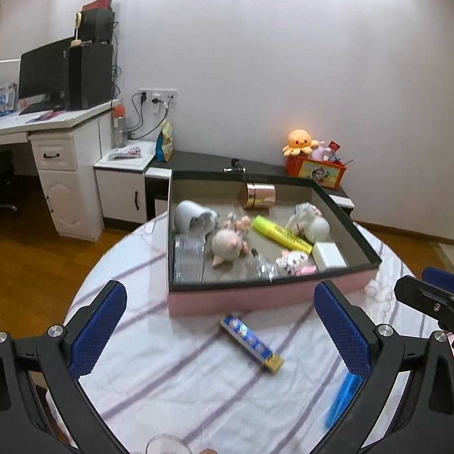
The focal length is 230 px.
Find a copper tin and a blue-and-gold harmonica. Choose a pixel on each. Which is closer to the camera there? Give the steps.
Copper tin: at (259, 194), depth ~ 38.3 cm
Blue-and-gold harmonica: at (252, 344), depth ~ 19.4 cm
Compare the depths: 19.4 < 38.3
Closer: blue-and-gold harmonica
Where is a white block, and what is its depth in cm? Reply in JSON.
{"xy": [329, 255], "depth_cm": 29.6}
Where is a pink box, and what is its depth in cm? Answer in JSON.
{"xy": [253, 299], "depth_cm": 22.7}
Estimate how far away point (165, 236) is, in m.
0.326
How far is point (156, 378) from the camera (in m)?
0.166
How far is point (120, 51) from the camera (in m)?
1.019
